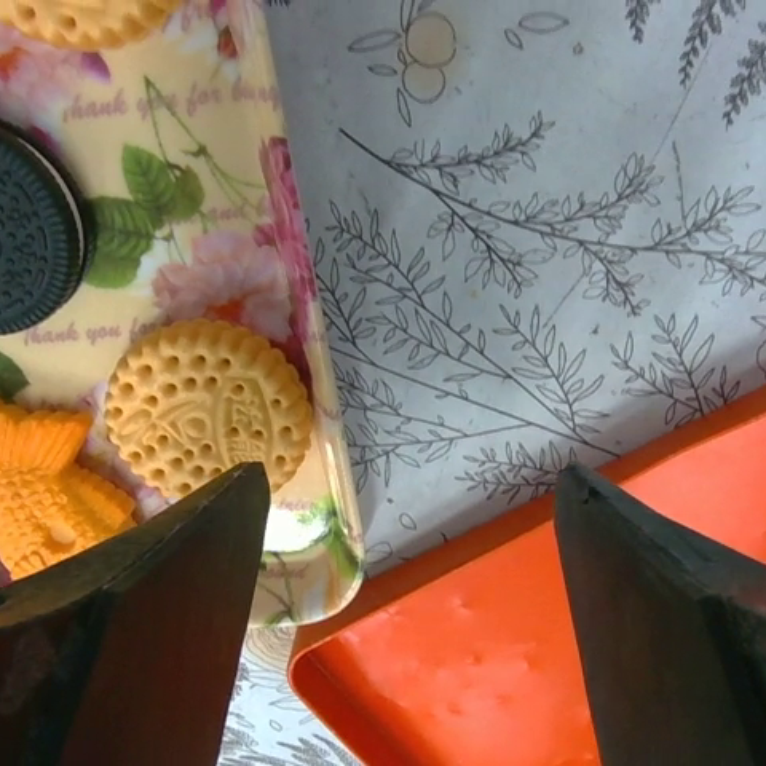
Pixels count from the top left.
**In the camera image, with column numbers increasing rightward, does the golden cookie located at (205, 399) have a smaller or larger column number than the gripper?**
Smaller.

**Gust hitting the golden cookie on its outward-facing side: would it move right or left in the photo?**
Right.

